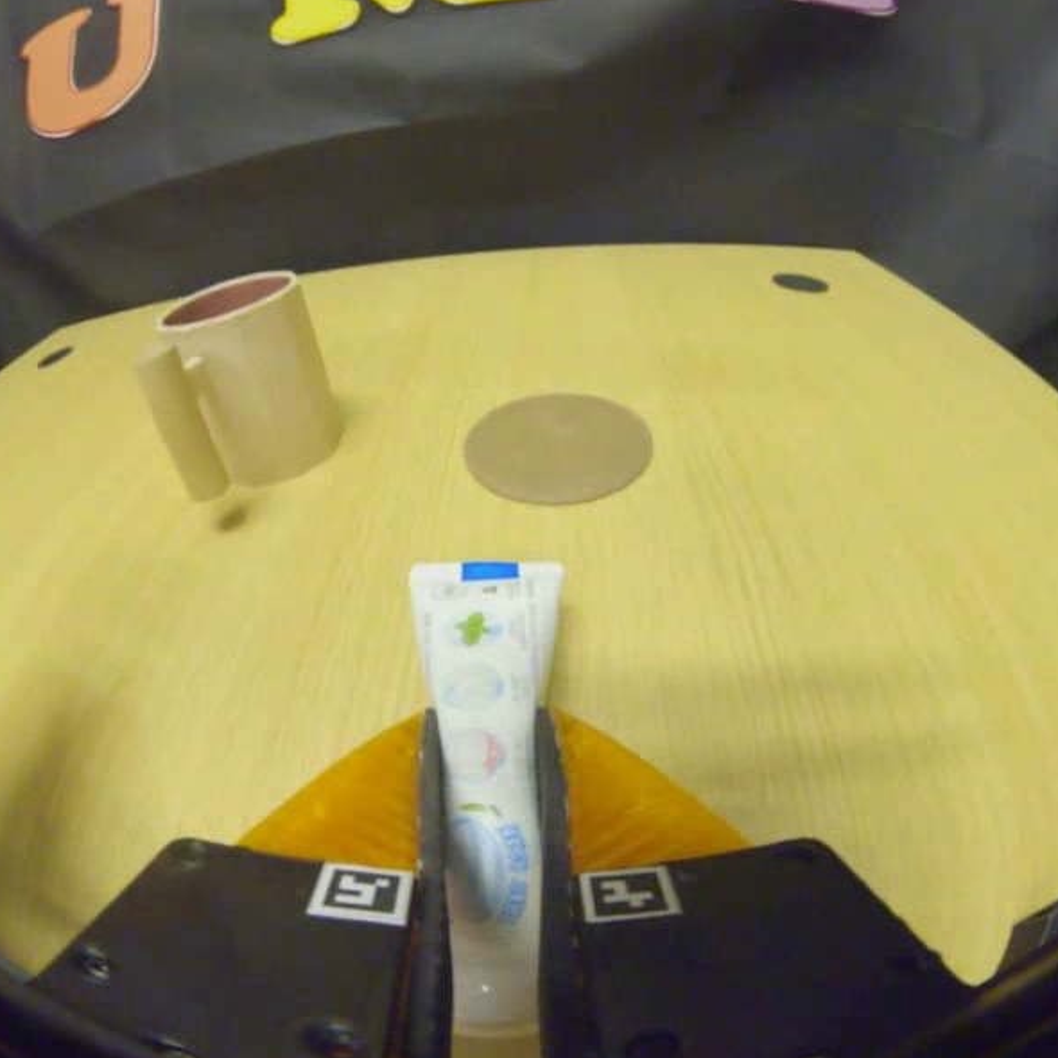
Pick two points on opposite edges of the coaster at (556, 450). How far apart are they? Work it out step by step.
Real size ≈ 9.5 cm
Edges: (465, 450), (651, 450)
Apparent size = 651 - 465 = 186 px
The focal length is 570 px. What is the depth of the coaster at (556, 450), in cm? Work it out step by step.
Depth = focal length * real size / apparent size = 570 * 9.5 / 186 = 29.1 cm
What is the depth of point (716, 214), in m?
0.549
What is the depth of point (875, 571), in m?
0.194
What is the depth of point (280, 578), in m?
0.235
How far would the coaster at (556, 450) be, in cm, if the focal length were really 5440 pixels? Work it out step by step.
Depth = focal length * real size / apparent size = 5440 * 9.5 / 186 = 277.8 cm
